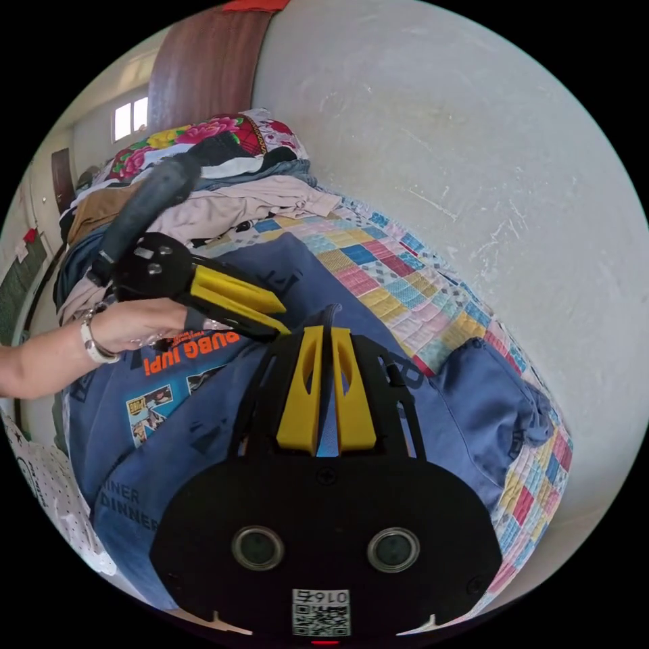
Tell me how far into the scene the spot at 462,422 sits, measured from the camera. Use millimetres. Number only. 193
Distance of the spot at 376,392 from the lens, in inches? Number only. 2.9
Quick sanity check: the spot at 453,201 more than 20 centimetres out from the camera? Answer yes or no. Yes.
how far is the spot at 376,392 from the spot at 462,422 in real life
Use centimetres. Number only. 22.0
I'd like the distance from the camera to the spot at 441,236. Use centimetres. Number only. 40.2
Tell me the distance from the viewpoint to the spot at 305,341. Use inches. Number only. 3.9
